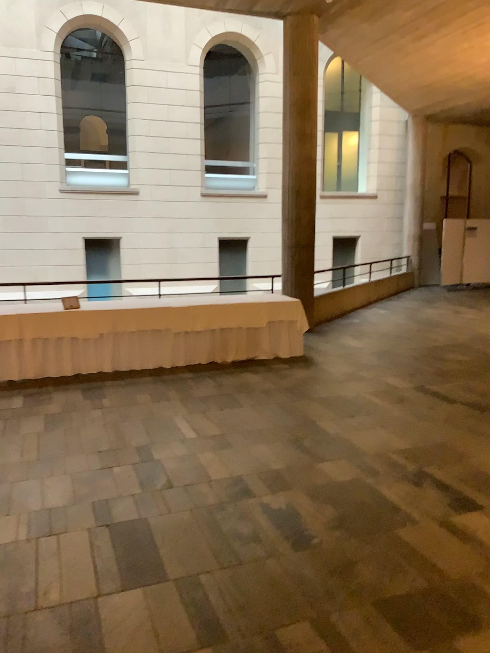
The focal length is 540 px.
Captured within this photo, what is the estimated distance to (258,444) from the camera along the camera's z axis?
4129mm

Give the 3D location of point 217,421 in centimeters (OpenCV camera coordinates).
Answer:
(-23, 87, 465)

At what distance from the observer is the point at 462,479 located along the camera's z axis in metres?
3.52

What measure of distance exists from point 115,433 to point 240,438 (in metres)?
0.99

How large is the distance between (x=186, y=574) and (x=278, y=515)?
71 centimetres

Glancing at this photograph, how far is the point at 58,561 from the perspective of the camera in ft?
8.62

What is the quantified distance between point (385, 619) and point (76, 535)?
62.4 inches

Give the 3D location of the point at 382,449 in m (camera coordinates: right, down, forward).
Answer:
(1.03, 0.96, 4.03)

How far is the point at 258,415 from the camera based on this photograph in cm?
478

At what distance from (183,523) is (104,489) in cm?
66

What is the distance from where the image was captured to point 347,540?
280cm

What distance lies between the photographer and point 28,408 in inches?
195

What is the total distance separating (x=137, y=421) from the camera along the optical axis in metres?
4.63

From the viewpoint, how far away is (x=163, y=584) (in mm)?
2449

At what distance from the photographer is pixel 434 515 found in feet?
10.1

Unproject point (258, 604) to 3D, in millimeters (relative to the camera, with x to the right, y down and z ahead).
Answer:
(59, 1214, 2318)

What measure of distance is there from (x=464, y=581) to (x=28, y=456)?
9.48 feet
